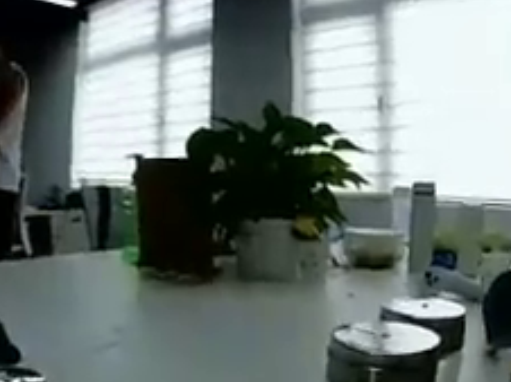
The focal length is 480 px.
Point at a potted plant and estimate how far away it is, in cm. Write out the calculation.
Location: (276, 172)
Edges: (262, 124), (319, 272)
Size in pixels = √((319 - 262)² + (272 - 124)²) = 159 px
Real size ≈ 34.2 cm
Distance = focal length × real size / size in pixels = 480 × 34.2 / 159 = 103.2 cm
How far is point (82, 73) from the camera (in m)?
4.359
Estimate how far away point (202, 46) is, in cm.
335.2
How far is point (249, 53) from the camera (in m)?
3.005
